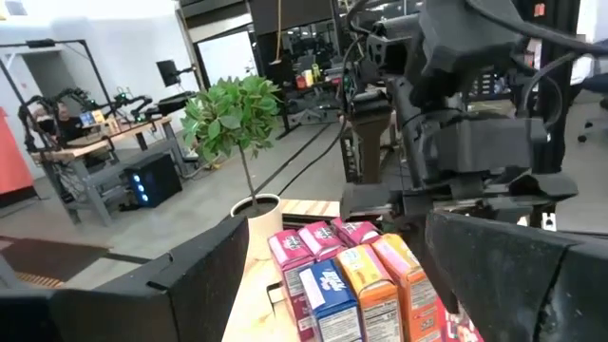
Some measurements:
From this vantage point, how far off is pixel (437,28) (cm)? 20.3
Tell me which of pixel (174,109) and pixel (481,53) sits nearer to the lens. pixel (481,53)
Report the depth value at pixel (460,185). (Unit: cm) 22.3
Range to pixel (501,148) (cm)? 19.9
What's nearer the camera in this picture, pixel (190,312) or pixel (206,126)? pixel (190,312)
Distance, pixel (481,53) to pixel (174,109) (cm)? 367.7
